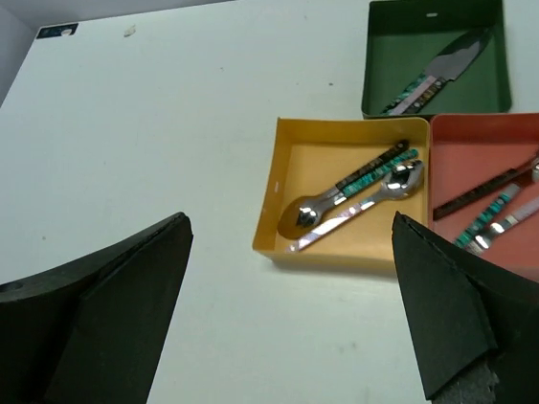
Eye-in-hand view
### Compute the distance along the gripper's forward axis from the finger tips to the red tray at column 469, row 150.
Roughly 26.1 centimetres.

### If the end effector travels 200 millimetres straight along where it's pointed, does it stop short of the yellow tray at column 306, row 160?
Yes.

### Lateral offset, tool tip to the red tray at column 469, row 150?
Probably 21.9 centimetres to the right.

